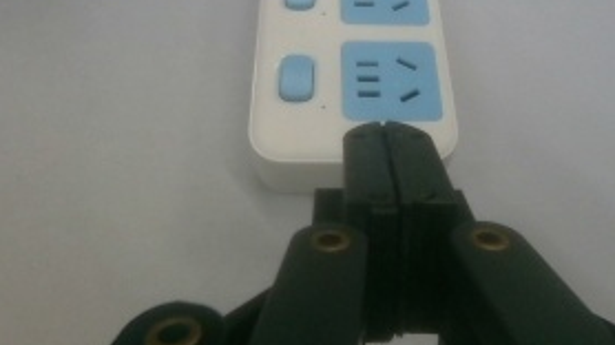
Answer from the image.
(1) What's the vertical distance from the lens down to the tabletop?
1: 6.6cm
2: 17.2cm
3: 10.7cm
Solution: 2: 17.2cm
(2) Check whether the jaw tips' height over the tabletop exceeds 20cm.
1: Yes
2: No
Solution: 2: No
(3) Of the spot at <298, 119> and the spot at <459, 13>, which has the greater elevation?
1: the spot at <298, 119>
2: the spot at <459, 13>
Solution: 1: the spot at <298, 119>
